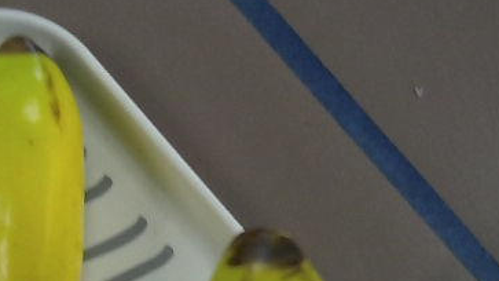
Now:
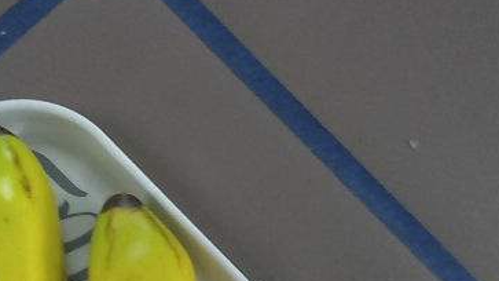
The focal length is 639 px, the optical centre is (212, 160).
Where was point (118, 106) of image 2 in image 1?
[108, 28]
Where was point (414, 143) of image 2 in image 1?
[419, 90]
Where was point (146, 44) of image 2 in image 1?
out of view
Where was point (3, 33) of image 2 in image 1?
out of view
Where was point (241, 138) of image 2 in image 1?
[236, 71]
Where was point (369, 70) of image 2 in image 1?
[376, 10]
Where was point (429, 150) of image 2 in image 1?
[435, 98]
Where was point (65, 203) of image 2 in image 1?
hidden
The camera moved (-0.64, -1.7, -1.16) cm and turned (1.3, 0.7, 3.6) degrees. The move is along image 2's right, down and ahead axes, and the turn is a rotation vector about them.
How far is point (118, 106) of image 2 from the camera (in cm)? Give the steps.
Match in image 1: (108, 28)
Lens distortion: small
Without the rotation = (108, 28) rotated by (-1.3, -0.7, -3.6) degrees = (93, 50)
Shift in y = 50 − 106 = -56 px
Pixels from centre = 50 − 160 = -110 px
Depth = (focal length × move down − pixels from centre × move ahead) ÷ shift = (639 × (-1.7) − (-110) × (-1.16)) ÷ (-56) = (-1086.3 − 127.6) ÷ (-56) = -1213.9 ÷ (-56) = 21.7 cm
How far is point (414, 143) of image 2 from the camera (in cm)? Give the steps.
Match in image 1: (419, 90)
Lens distortion: small
Without the rotation = (419, 90) rotated by (-1.3, -0.7, -3.6) degrees = (406, 92)
Shift in y = 92 − 143 = -51 px
Pixels from centre = 92 − 160 = -68 px
Depth = (focal length × move down − pixels from centre × move ahead) ÷ shift = (639 × (-1.7) − (-68) × (-1.16)) ÷ (-51) = (-1086.3 − 78.88) ÷ (-51) = -1165.18 ÷ (-51) = 22.8 cm
